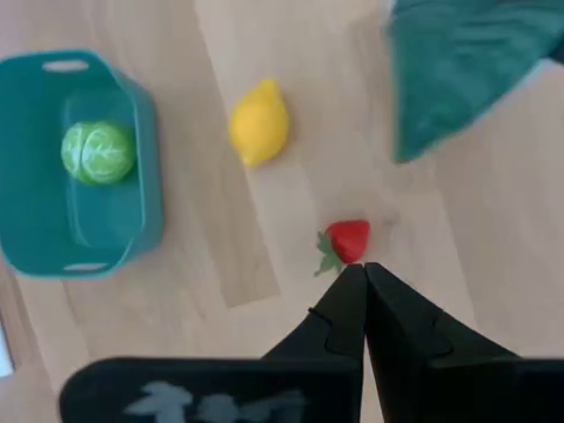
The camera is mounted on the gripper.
If the screen darkens row by row starting at the bottom, which of the red strawberry at (342, 241) or the lemon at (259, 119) goes dark first? Answer: the red strawberry
After rotating the image 180 degrees, would the red strawberry at (342, 241) be shown higher than the lemon? Answer: yes
